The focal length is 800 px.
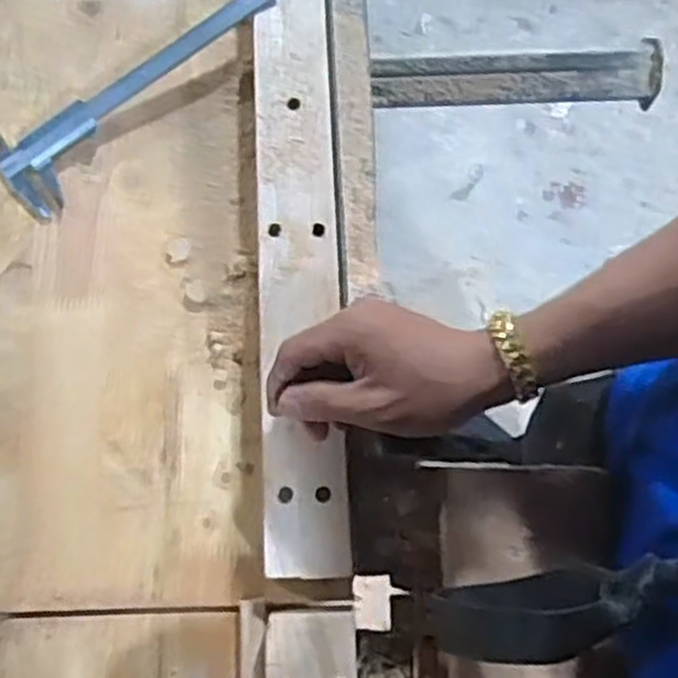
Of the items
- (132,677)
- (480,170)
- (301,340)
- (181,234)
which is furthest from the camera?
(480,170)

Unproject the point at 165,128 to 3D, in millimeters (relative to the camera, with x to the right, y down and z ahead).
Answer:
(-124, -150, 555)

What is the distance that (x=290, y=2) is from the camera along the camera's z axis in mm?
544

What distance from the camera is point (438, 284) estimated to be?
1.314m

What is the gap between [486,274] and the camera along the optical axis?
131.8cm

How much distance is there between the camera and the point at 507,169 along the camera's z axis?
1.358 metres

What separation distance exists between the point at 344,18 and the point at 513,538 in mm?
395

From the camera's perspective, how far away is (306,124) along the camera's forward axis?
20.60 inches

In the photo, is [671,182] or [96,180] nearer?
[96,180]

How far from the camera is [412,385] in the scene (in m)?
0.406

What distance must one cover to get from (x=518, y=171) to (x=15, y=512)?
3.525 ft

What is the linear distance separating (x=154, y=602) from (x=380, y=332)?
0.223 m

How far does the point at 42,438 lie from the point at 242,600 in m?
0.159

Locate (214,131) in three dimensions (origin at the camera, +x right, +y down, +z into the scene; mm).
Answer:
(-88, -147, 554)

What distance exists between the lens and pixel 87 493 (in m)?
0.495

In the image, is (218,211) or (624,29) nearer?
(218,211)

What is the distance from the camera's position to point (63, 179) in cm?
54.1

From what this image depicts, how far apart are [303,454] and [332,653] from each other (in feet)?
0.359

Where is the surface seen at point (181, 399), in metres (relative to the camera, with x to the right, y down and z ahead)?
(-0.102, 0.039, 0.515)

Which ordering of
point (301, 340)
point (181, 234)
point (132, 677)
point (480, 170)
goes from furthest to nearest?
point (480, 170) → point (181, 234) → point (132, 677) → point (301, 340)

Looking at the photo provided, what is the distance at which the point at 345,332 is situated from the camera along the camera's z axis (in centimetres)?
41.4

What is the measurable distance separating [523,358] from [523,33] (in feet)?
3.863

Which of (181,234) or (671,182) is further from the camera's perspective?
(671,182)
